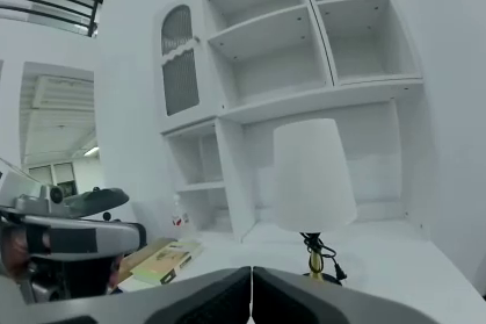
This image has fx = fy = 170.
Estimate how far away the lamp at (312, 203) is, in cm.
28.5
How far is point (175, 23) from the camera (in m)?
0.607
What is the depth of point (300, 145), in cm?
26.6
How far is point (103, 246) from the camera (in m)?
0.110
